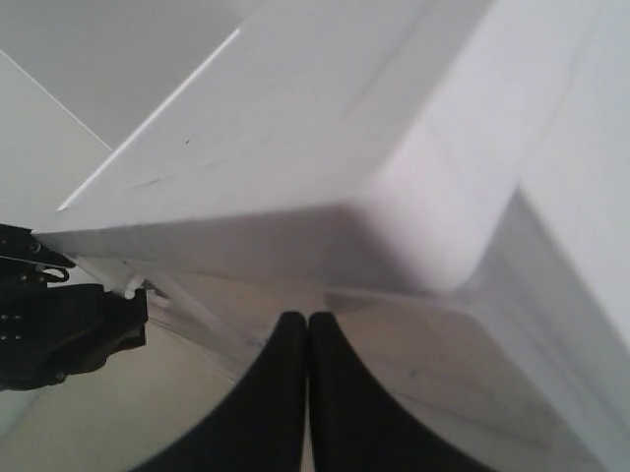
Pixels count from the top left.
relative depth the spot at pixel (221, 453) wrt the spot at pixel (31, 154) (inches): -32.0
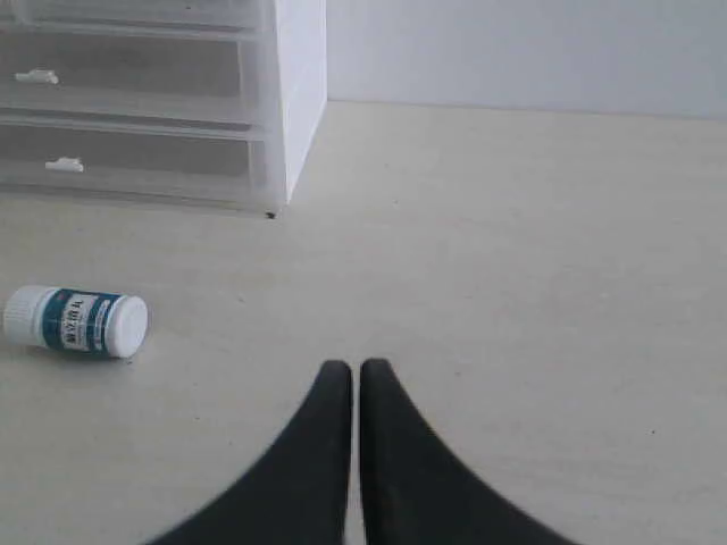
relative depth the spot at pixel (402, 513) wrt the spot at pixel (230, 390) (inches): -9.9
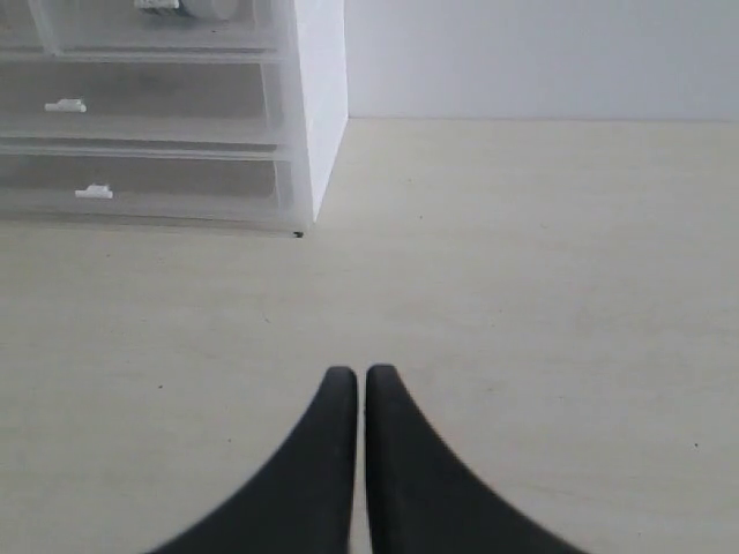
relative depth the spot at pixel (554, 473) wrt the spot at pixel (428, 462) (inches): 8.1
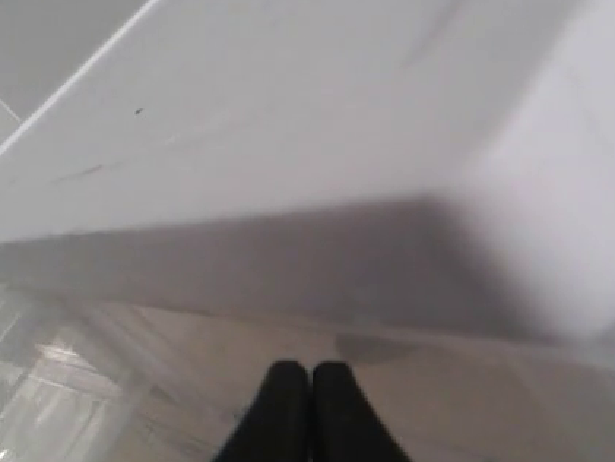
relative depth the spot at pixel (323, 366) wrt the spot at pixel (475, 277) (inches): 1.7
